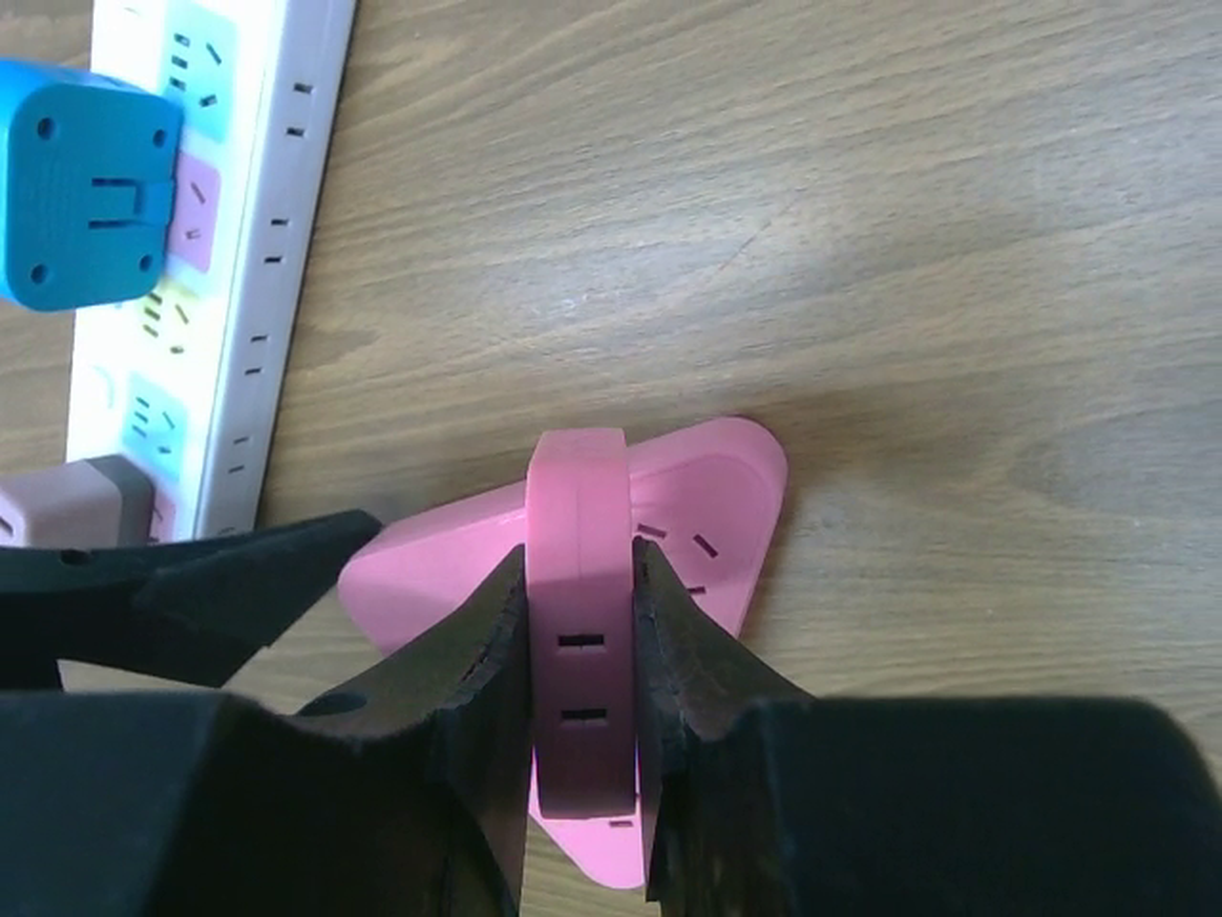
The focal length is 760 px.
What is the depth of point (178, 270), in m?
0.250
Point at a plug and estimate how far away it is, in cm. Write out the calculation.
Location: (90, 142)
Opposite edges: (90, 73), (90, 304)
Apparent size = 304 - 73 = 231 px
True size ≈ 6.5 cm
Depth = focal length * true size / apparent size = 760 * 6.5 / 231 = 21.4 cm
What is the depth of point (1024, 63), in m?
0.164
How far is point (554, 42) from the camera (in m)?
0.207
